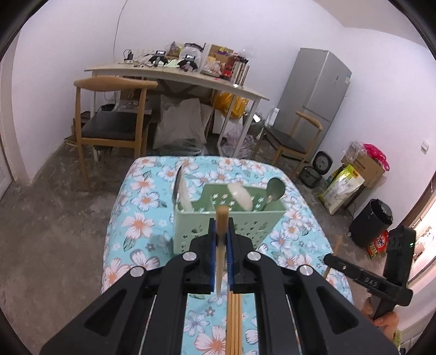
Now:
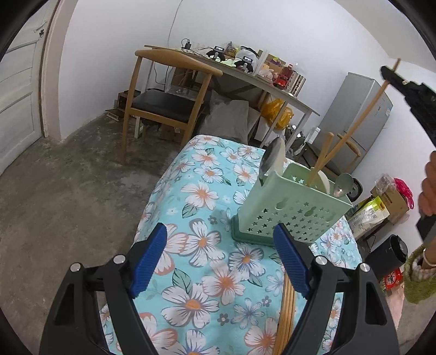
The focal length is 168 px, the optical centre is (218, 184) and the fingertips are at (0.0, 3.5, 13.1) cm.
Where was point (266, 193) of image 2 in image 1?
[176, 225]
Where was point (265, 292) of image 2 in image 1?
[207, 304]
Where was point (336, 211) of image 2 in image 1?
[266, 220]
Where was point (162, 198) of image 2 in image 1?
[111, 232]
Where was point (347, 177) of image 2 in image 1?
[274, 182]
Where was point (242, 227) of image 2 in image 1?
[175, 249]
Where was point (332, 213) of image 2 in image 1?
[262, 223]
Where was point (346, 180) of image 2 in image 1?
[273, 185]
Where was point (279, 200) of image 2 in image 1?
[193, 228]
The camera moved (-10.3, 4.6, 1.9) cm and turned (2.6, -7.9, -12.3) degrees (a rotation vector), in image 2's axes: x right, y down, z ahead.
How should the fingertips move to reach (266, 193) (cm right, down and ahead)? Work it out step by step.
Match in image 1: (176, 225)
Lens distortion: small
Corrected for the turn = (176, 225) rotated by (-2.6, 7.9, 12.3) degrees = (191, 225)
Shift in x = 191 − 266 = -75 px
Pixels from centre = 191 − 218 = -27 px
Depth = (focal length × move right − pixels from centre × move ahead) ÷ shift = (168 × (-10.3) − (-27) × 1.9) ÷ (-75) = (-1730.4 − (-51.3)) ÷ (-75) = -1679.1 ÷ (-75) = 22.4 cm
Right of the camera ≈ 6.6 cm
Down from the camera ≈ 1.2 cm
From the fingertips = (right, down, depth) − fingertips = (6.6, 1.2, 22.4) − (0.0, 3.5, 13.1) = (6.6, -2.3, 9.3) cm
Would the fingertips close on that exact spot? no
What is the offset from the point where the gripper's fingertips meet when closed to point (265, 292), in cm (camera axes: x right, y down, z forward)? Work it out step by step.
Match in image 1: (207, 304)
Lens distortion: too large to triangulate
Depth by eye ≈ 21.0 cm
Right of the camera ≈ 7.2 cm
Down from the camera ≈ 16.5 cm
From the fingertips = (right, down, depth) − fingertips = (7.2, 16.5, 21.0) − (0.0, 3.5, 13.1) = (7.2, 13.0, 7.9) cm
Would the fingertips close on that exact spot? no
